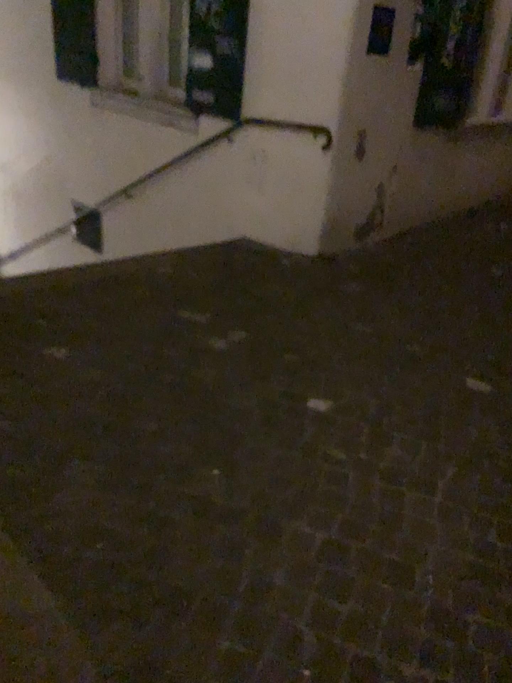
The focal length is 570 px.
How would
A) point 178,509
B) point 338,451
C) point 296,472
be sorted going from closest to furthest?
point 178,509
point 296,472
point 338,451

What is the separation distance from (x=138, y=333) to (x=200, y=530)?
1339 mm

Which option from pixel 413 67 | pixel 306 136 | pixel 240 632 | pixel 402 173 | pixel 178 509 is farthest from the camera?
pixel 402 173

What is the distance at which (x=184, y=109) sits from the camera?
4.63 metres

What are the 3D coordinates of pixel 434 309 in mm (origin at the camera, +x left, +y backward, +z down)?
(-1072, -3418, -147)

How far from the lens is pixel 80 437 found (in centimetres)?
206

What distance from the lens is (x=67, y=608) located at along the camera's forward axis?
1.44 metres

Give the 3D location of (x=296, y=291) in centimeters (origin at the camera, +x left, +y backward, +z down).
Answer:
(-25, -349, -26)

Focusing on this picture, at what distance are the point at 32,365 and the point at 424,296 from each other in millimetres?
2346

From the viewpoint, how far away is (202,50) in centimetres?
425

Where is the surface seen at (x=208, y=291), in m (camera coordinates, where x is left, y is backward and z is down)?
(0.28, -3.41, -0.26)

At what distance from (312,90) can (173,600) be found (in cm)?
327

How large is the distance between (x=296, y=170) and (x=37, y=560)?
3.15 metres

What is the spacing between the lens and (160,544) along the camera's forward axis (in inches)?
64.5

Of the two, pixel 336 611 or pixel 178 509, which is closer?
pixel 336 611

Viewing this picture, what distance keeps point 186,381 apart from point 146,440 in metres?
0.43

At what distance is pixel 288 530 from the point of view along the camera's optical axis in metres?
1.72

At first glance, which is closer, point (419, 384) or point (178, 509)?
point (178, 509)

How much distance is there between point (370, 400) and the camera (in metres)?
2.43

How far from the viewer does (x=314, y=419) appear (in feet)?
7.43

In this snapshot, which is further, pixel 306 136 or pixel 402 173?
pixel 402 173

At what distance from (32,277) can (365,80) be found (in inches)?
99.4

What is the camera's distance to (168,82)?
4609 millimetres
